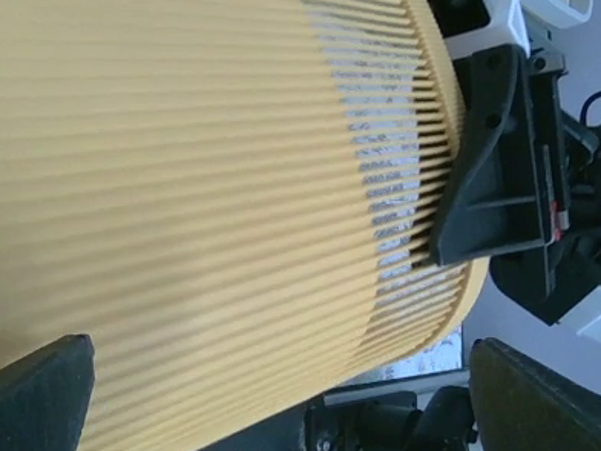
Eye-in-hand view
Could you work out the distance between the surface at (178, 140) and the surface at (505, 247)? Report lengths in inches.
7 in.
Looking at this photo, what's the depth of the surface at (178, 140)? Report lengths in inches.
8 in.
how far apart the surface at (98, 163) and the surface at (472, 267)
Report lengths in inches.
8 in.
closer one? the surface at (472, 267) / the surface at (98, 163)
The surface at (98, 163).
Is the surface at (505, 247) further back in the scene than the surface at (169, 244)?
Yes.
Please report the distance between the lens and the surface at (333, 359). Report lengths in inches.
10 in.
